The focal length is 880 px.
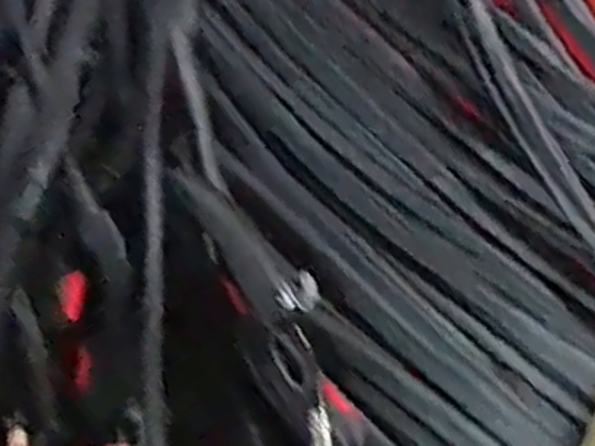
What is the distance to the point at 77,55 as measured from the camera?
78.0 centimetres

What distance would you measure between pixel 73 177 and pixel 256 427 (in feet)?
0.809

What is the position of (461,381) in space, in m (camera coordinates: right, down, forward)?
(0.134, 0.130, 0.709)

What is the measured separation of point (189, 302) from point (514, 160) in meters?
0.313

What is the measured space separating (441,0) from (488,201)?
0.221 meters

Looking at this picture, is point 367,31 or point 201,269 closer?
point 201,269

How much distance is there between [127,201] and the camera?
0.712 m

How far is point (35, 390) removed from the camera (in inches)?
25.50

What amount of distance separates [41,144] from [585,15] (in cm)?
51.6

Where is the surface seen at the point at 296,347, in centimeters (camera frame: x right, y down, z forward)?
(-0.1, 9.7, 67.8)

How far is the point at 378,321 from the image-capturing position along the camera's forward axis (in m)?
0.724

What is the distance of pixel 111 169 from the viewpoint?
2.364ft

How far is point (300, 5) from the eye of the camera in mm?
840

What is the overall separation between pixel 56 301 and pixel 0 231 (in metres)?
0.069

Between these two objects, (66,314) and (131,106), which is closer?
(66,314)

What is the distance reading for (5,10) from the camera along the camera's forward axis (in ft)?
2.552

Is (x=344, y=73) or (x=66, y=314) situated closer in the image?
(x=66, y=314)

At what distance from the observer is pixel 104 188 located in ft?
2.342

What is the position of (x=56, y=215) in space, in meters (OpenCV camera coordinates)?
(-0.189, -0.006, 0.693)

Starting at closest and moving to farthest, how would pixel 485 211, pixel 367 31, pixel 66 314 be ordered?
pixel 66 314, pixel 485 211, pixel 367 31

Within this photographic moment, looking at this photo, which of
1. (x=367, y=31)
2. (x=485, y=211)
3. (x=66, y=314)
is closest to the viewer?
(x=66, y=314)

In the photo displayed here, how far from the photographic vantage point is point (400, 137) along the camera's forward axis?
2.560 ft

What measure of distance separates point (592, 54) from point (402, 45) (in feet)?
0.585
